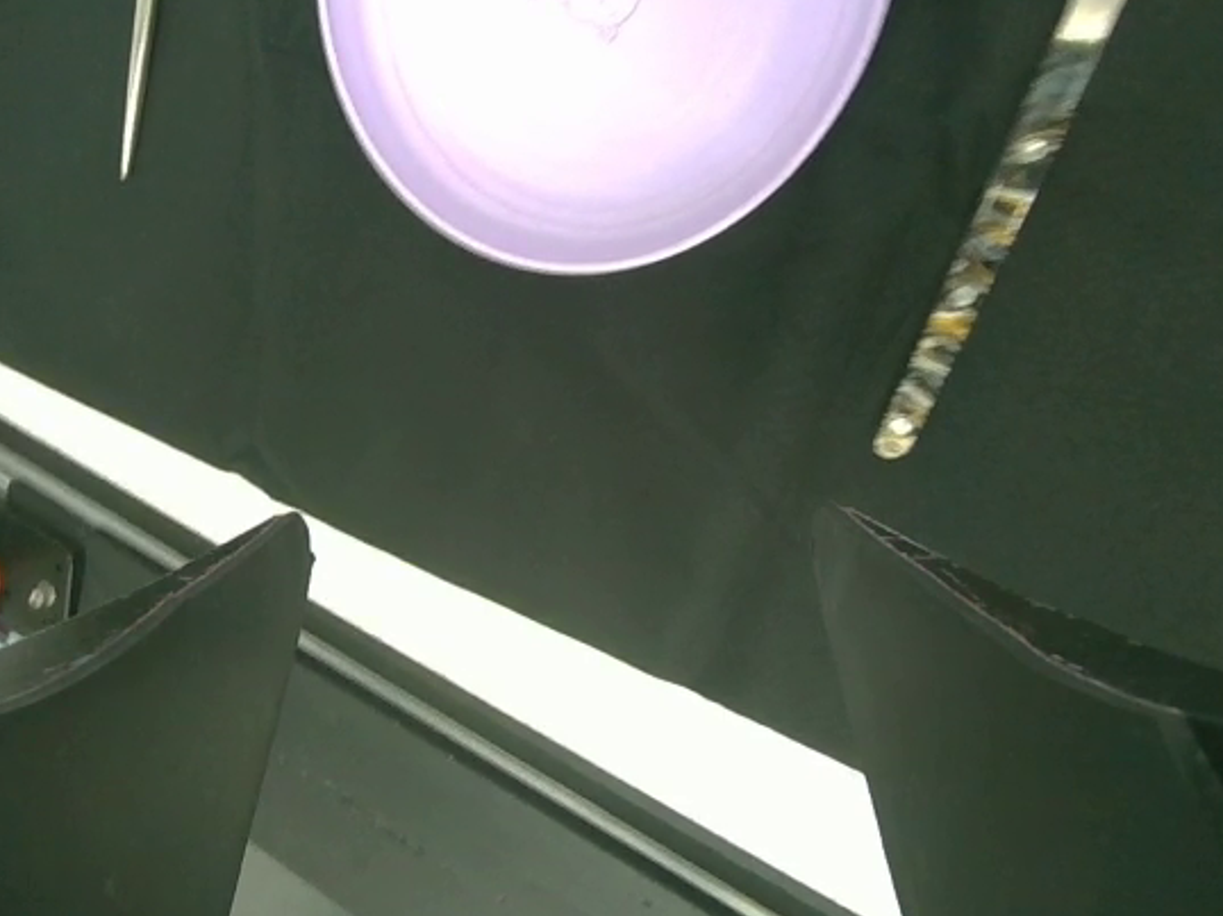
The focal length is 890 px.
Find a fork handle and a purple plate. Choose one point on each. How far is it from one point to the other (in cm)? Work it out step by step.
Fork handle: at (1071, 57), depth ≈ 25.2 cm
Purple plate: at (587, 64), depth ≈ 30.9 cm
Offset in the image plane ≈ 13.9 cm
Depth offset = 30.9 − 25.2 = 5.7 cm
Distance = √(offset in the image plane² + depth offset²) = √(13.9² + 5.7²) = 15.0 cm
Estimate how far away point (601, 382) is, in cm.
33.8
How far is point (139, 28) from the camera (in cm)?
38.6
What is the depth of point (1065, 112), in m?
0.255
